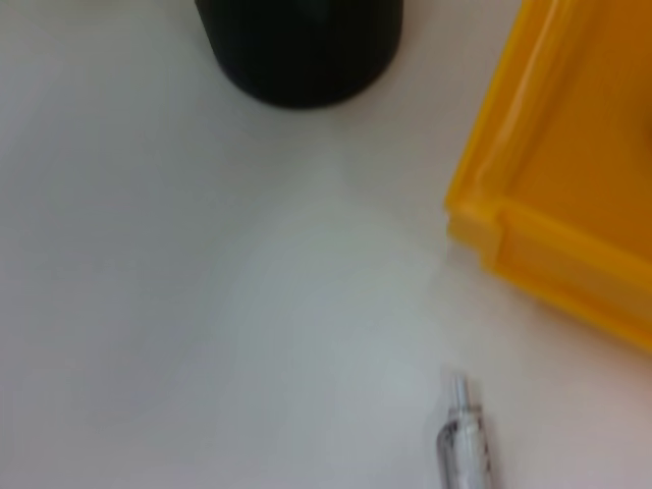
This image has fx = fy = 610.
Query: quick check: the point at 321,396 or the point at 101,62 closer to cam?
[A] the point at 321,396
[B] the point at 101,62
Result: [A]
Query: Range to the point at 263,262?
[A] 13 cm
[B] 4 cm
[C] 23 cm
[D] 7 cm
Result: [C]
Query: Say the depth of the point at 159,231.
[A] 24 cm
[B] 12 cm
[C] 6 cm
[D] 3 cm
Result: [A]
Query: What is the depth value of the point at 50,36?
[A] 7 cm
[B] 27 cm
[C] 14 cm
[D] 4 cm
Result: [B]
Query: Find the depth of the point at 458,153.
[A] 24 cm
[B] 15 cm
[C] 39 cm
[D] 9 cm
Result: [A]
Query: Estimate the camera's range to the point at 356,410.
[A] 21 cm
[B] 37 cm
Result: [A]
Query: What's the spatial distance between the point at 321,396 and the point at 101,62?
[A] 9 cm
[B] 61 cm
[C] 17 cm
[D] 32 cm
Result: [C]
